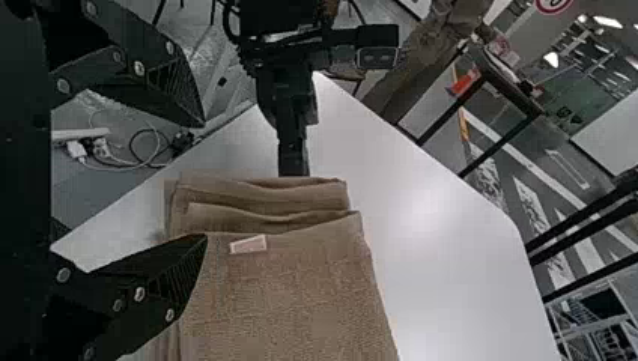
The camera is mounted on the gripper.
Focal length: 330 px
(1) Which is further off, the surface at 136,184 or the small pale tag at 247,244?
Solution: surface at 136,184
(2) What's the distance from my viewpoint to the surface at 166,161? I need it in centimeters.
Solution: 139.8
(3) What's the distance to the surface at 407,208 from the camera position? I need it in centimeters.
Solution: 53.5
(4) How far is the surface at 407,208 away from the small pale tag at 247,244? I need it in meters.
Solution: 0.328
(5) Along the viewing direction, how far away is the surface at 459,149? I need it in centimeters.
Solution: 383.5
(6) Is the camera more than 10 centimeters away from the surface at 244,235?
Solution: yes
